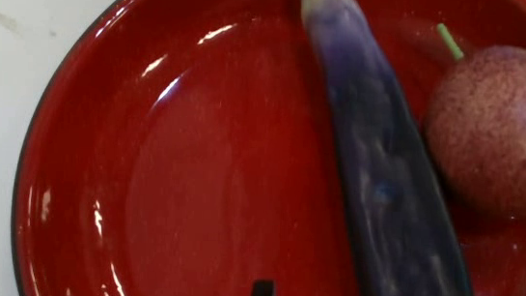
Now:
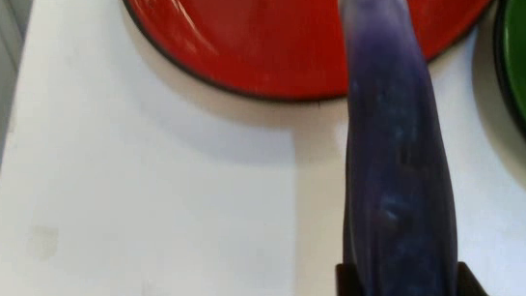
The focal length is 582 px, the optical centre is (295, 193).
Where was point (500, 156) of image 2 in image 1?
out of view
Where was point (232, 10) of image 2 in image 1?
[194, 295]
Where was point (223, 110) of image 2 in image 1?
out of view
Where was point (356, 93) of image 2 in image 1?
out of view
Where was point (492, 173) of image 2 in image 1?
out of view
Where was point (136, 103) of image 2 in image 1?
out of view
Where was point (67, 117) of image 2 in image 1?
out of view
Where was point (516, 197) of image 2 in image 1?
out of view
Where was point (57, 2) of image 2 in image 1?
out of view
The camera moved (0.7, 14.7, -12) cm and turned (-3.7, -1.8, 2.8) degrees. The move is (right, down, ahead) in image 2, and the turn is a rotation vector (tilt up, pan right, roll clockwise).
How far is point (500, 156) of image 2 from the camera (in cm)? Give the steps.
In image 1: out of view, so can't triangulate
Estimated depth ~ 33.5 cm
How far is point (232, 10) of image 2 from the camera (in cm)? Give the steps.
In image 1: (194, 295)
Lens distortion: small
Without the rotation = (194, 295) rotated by (3.7, 1.8, -2.8) degrees = (218, 261)
Parallax in y = 261 - 10 = 251 px
Pixels from centre = 261 - 193 = 68 px
Depth = (focal length * move down - pixels from centre * move ahead) / parallax = (582 * 14.7 - 68 * (-12)) / 251 = (8555.4 - (-816)) / 251 = 9371.4 / 251 = 37.3 cm
